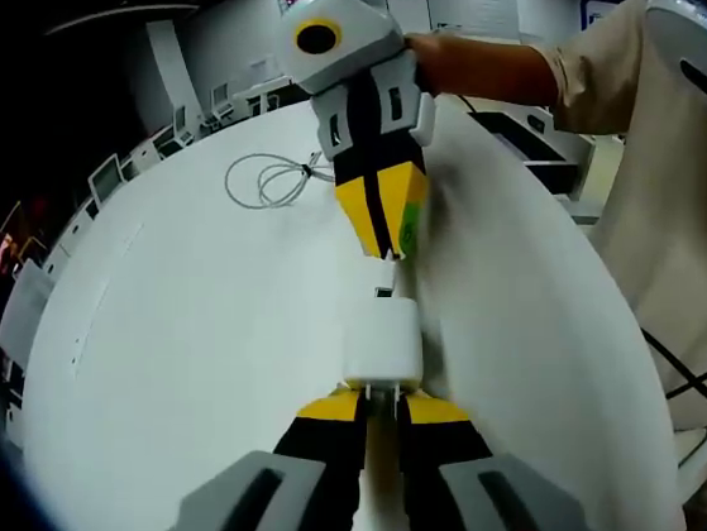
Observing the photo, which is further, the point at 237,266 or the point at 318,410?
the point at 237,266

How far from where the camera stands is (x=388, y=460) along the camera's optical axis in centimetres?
10.5

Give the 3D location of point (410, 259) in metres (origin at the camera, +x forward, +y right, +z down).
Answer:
(0.185, 0.040, -0.004)

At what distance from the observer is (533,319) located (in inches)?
5.20

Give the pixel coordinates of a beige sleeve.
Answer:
[605, 70]

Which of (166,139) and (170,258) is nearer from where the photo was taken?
(170,258)

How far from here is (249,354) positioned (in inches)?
6.41

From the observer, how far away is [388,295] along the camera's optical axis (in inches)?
5.45

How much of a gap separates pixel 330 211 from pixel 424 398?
0.186 m

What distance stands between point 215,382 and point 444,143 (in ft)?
1.111

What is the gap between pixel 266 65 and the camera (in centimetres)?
167.4

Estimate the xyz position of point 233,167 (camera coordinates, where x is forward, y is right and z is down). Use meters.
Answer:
(0.397, -0.205, -0.163)

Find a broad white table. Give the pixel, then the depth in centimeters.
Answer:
(180, 334), 18.8 centimeters

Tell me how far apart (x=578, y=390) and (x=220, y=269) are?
0.941 feet

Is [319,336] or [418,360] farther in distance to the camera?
[319,336]

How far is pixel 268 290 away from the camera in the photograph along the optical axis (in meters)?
0.197

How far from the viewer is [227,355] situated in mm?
165

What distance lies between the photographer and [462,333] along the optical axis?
141mm

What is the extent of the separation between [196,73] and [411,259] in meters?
5.043
